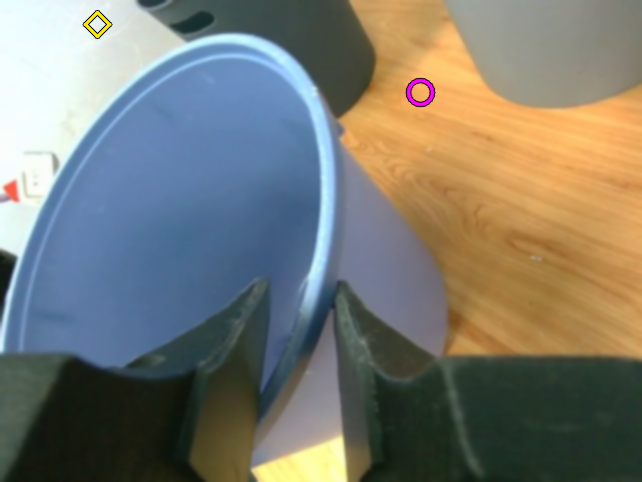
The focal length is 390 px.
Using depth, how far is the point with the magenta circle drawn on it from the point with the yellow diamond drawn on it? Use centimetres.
48.8 cm
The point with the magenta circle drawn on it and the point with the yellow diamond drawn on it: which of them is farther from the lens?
the point with the yellow diamond drawn on it
